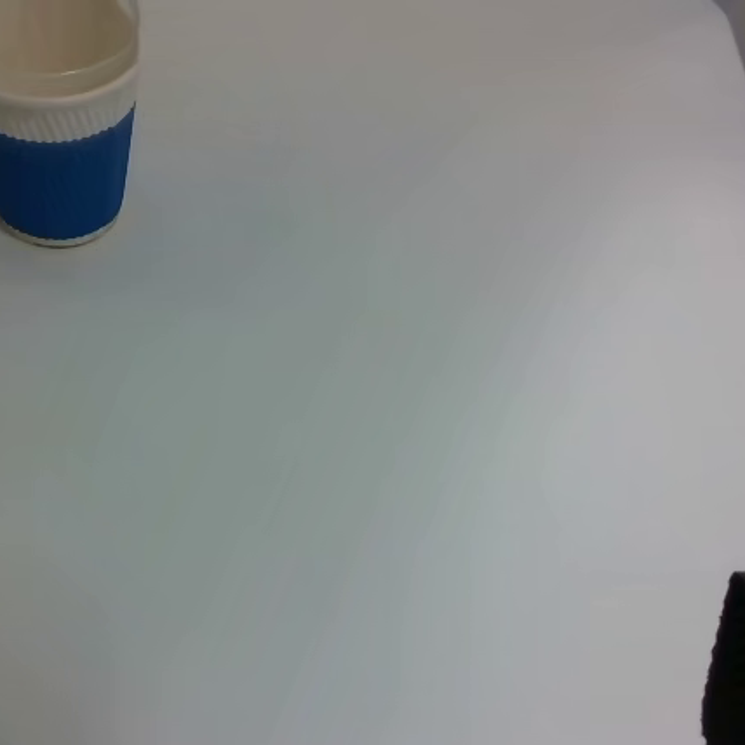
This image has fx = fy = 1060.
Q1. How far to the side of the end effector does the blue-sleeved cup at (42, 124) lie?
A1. About 6.1 centimeters to the left, I think.

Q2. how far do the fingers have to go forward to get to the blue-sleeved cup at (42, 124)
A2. Roughly 23.4 centimeters ahead of the tips.

